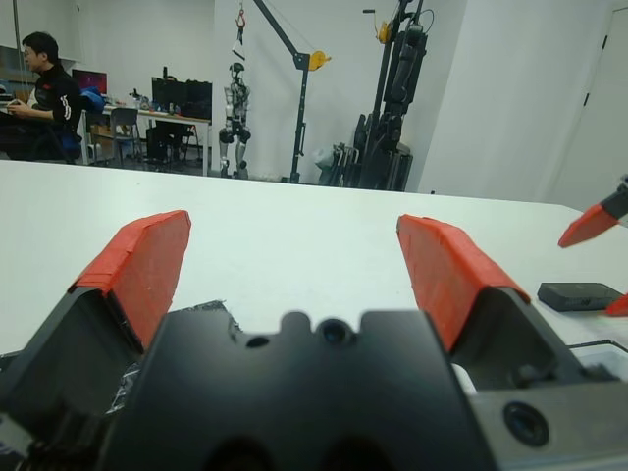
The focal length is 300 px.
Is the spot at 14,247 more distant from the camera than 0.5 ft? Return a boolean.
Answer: True
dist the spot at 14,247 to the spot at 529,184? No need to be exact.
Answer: 9 ft.
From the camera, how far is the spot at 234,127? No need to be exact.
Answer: 8 ft.
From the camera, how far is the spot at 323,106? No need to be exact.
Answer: 9 ft.
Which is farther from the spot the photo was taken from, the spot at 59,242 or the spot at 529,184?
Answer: The spot at 529,184.
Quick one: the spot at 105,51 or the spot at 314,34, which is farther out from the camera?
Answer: The spot at 105,51.
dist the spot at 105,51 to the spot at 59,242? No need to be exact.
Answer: 14 ft.
